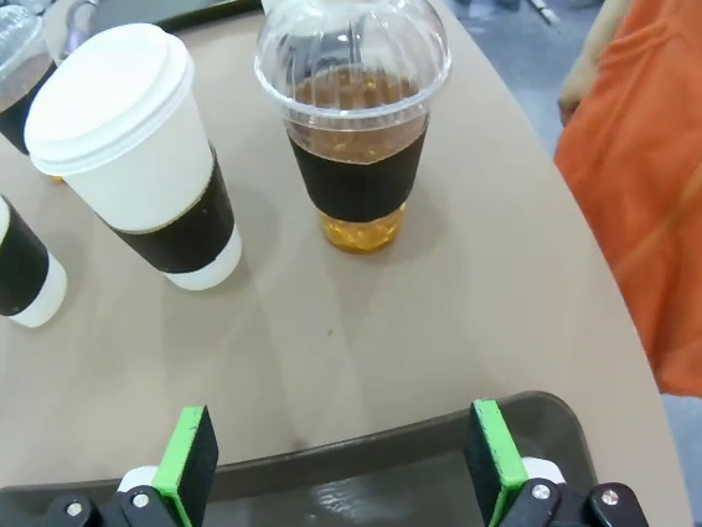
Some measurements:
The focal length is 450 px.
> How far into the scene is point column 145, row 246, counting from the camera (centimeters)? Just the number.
23.5
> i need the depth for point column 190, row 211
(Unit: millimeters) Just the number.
227
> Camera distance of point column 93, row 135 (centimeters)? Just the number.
15.4
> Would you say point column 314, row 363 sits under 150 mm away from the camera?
nope
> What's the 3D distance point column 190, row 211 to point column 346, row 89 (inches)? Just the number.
4.3
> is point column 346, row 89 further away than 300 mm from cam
nope
